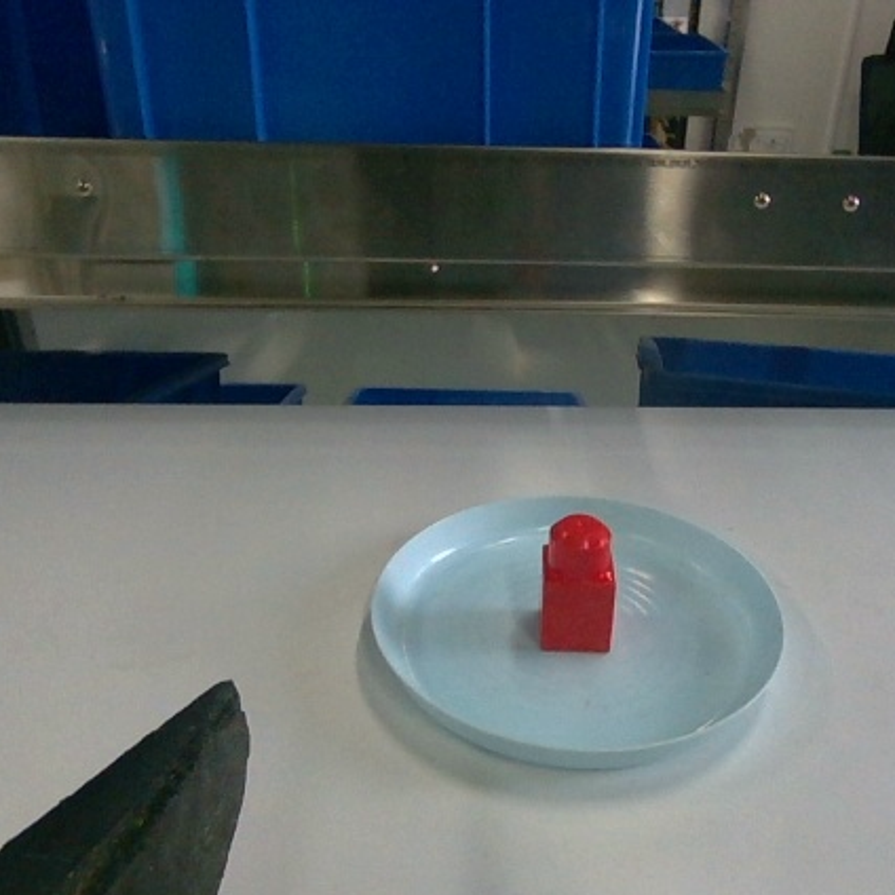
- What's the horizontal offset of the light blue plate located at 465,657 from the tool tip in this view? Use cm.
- It's 3.4 cm to the left.
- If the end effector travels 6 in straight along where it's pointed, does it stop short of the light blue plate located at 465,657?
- yes
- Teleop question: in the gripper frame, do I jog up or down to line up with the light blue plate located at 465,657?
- It's down.
